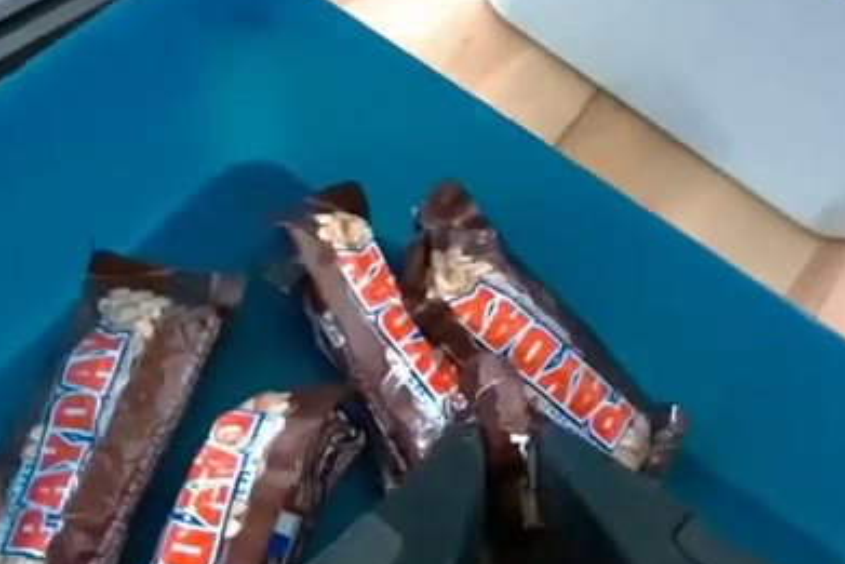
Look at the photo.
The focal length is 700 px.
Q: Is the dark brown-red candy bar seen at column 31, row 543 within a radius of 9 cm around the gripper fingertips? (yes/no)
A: No
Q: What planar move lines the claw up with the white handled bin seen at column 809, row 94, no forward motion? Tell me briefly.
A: 10.0 cm right and 5.1 cm up, roughly.
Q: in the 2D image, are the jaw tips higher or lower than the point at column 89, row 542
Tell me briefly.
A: The jaw tips are higher in the 2D image.
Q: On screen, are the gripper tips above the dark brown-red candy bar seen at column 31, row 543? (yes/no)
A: Yes.
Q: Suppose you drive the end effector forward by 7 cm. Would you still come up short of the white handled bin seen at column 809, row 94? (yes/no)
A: Yes
